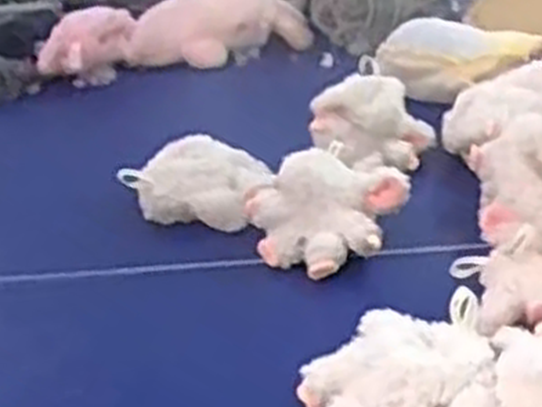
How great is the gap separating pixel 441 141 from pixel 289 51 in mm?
340

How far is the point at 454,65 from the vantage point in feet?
3.322

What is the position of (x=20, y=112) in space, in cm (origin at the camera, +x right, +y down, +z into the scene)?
(-26.7, -9.6, 113.4)

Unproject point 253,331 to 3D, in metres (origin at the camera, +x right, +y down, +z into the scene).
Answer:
(-0.013, 0.095, 0.756)

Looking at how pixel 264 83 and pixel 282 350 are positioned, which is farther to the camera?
pixel 264 83

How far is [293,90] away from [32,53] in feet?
0.990

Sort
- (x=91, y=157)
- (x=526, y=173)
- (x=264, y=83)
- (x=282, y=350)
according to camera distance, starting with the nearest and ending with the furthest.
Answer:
1. (x=526, y=173)
2. (x=282, y=350)
3. (x=91, y=157)
4. (x=264, y=83)

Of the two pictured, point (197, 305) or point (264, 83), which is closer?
point (197, 305)

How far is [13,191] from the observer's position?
3.244ft

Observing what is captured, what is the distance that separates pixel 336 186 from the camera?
0.801 m

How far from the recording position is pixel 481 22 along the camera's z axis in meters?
1.169

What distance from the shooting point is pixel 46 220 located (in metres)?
0.961

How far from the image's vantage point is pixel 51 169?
1027 millimetres

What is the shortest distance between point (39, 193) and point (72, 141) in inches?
3.85

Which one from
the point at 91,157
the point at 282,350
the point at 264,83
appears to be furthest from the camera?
the point at 264,83

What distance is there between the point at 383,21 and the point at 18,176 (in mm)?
463

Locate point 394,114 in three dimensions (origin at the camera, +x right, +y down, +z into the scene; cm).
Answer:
(11.3, -8.1, 93.4)

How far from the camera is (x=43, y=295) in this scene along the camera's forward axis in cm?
79.0

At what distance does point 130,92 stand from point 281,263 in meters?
0.445

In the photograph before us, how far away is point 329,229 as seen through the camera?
79.7 cm

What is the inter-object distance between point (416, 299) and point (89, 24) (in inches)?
22.74

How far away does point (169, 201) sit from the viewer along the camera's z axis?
0.875 metres

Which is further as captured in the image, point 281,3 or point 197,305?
point 281,3
